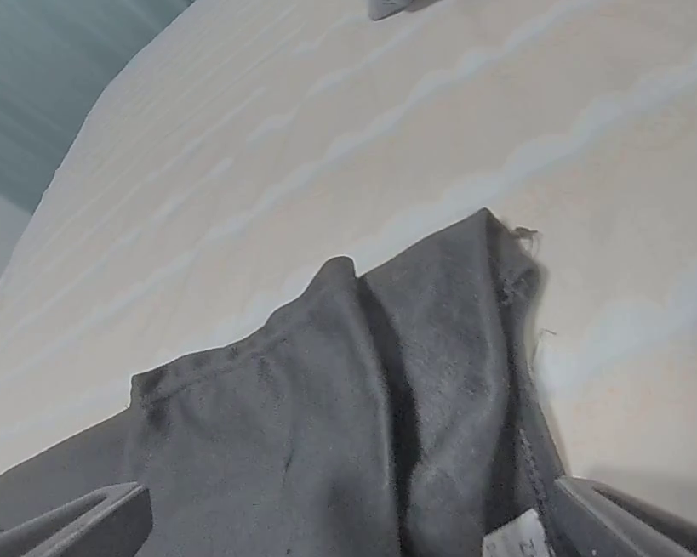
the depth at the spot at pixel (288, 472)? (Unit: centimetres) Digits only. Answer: 14.8
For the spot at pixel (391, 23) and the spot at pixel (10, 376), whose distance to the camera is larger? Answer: spot at pixel (10, 376)
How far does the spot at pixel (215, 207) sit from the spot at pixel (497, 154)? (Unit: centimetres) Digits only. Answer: 19.4
